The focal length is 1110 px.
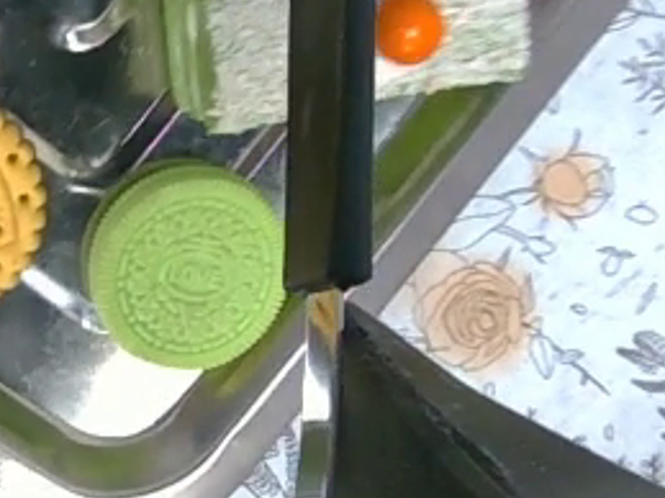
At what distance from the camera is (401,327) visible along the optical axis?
0.897ft

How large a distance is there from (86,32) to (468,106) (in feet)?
0.29

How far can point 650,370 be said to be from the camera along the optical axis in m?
0.30

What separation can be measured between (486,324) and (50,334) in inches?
4.20

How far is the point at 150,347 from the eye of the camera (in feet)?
0.79

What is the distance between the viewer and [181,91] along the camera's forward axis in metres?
0.21

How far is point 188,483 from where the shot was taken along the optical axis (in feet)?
0.83

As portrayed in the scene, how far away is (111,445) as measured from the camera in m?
0.25

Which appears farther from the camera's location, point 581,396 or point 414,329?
point 581,396

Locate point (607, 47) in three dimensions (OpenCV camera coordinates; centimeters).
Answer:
(6.2, -4.8, 27.6)

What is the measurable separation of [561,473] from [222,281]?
155 mm

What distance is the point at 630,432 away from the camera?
0.31 m

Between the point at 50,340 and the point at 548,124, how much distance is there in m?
0.13

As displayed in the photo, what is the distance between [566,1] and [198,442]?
130 millimetres

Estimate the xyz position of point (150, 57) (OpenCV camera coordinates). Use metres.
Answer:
(-0.039, -0.041, 0.232)

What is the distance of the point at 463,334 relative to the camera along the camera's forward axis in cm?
28.1

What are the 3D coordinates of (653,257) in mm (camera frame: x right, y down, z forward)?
(77, 2, 296)

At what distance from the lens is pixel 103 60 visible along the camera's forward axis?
0.23 metres
